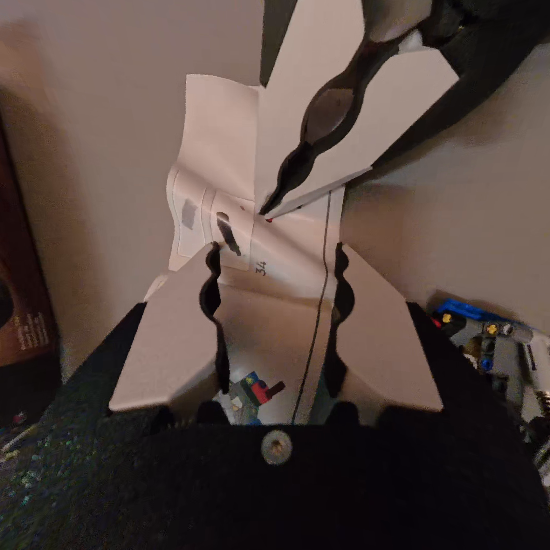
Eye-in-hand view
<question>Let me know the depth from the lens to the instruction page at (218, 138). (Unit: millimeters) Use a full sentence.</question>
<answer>The camera is separated from the instruction page at (218, 138) by 160mm.</answer>
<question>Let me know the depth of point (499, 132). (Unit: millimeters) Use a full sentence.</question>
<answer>The camera is separated from point (499, 132) by 148mm.</answer>
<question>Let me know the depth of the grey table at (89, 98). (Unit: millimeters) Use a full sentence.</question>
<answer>The camera is separated from the grey table at (89, 98) by 168mm.</answer>
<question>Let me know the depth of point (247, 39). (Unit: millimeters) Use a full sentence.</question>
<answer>The camera is separated from point (247, 39) by 161mm.</answer>
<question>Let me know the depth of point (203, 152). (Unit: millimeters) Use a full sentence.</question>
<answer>The camera is separated from point (203, 152) by 161mm.</answer>
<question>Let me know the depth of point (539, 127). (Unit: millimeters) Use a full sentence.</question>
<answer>The camera is separated from point (539, 127) by 146mm.</answer>
